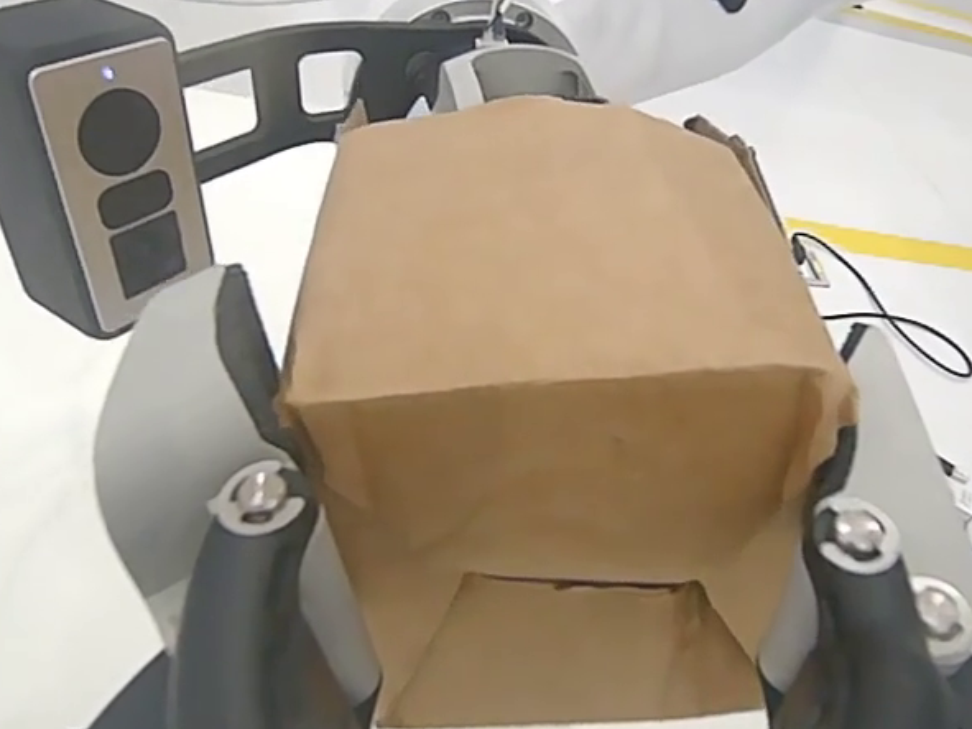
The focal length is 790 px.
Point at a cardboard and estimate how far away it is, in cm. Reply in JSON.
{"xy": [566, 394], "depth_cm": 9.4}
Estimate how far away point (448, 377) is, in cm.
9.4
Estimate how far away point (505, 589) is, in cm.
11.1
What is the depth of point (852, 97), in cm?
244.2
